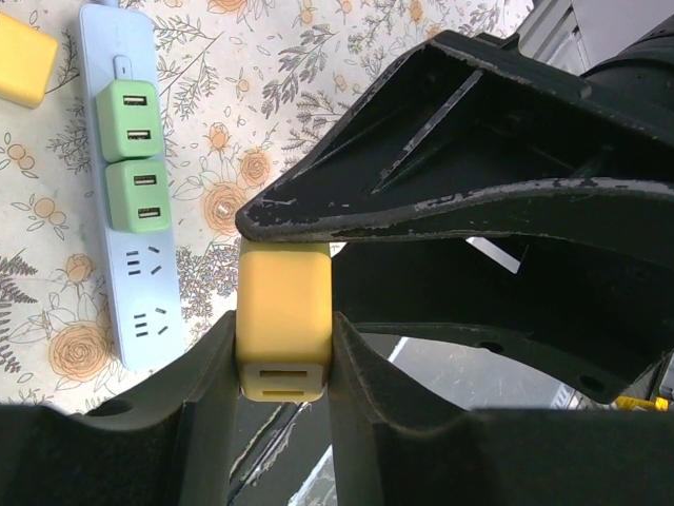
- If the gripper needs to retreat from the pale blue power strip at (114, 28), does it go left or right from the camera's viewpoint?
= right
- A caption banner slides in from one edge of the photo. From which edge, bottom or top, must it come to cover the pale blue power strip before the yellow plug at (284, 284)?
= top
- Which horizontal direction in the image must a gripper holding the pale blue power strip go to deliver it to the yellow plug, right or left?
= right
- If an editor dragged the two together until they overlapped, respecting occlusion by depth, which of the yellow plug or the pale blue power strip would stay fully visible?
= the yellow plug
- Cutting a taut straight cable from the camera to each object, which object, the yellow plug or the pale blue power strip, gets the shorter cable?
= the yellow plug
